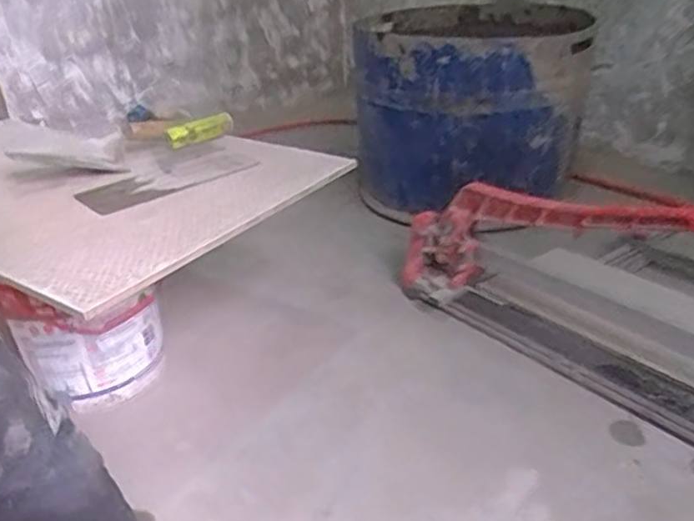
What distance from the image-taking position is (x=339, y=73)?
2.511 metres

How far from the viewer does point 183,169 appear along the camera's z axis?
1.015 metres

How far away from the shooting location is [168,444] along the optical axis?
1.005 m

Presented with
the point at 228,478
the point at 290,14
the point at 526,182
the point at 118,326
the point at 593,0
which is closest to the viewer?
the point at 228,478

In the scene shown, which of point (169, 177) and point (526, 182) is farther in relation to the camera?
point (526, 182)

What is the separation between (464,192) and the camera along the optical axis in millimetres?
1177

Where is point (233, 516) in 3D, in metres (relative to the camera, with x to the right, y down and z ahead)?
(-0.158, 0.355, 0.886)

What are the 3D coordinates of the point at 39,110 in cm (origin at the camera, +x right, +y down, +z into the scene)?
(-92.4, -45.2, 194.4)

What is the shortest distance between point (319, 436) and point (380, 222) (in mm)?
732

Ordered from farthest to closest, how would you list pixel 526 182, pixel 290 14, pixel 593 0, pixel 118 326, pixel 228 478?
pixel 290 14 > pixel 593 0 > pixel 526 182 > pixel 118 326 > pixel 228 478

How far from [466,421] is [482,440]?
0.165 feet

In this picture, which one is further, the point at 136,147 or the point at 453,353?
the point at 453,353

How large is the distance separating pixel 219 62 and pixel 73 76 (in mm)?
495

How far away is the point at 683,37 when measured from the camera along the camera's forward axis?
1.496m

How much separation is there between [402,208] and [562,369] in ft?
2.083

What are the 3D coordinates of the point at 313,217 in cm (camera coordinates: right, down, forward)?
(-8.8, -11.2, 170.4)

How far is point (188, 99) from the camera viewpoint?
2.239m

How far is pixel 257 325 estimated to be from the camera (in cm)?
130.5

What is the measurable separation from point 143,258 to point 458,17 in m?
1.252

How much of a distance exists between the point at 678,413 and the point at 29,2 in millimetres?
1895

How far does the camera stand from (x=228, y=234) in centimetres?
83.9

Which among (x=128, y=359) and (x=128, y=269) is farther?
(x=128, y=359)

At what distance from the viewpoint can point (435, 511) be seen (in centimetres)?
87.9
